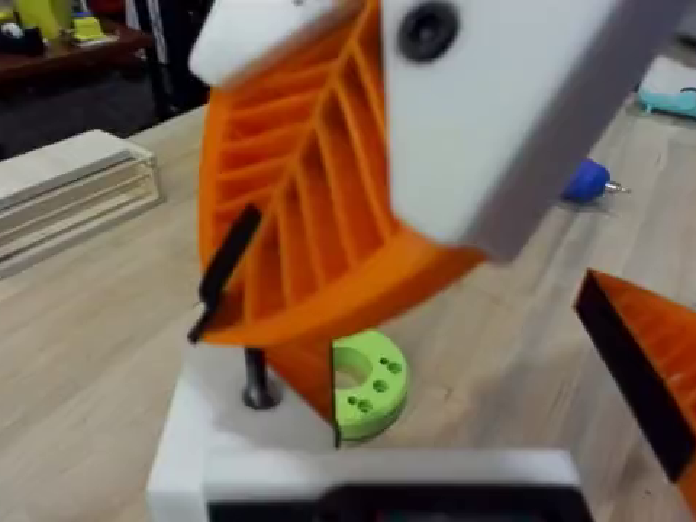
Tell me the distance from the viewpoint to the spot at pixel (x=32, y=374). I'd say 367 millimetres.
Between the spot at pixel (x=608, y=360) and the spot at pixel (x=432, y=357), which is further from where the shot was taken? The spot at pixel (x=432, y=357) is more distant.
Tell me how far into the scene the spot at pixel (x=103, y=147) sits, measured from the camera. I'd say 542 millimetres.
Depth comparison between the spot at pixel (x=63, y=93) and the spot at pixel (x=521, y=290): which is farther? The spot at pixel (x=63, y=93) is further away.
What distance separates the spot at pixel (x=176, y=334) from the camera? Roughly 402 millimetres.
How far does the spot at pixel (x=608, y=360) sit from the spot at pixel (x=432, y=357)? Estimated: 245 millimetres.
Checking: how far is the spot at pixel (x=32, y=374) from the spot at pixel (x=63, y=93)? I get 3380 millimetres.
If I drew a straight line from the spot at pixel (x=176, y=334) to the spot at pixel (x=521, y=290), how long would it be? Somewhere around 285 millimetres.
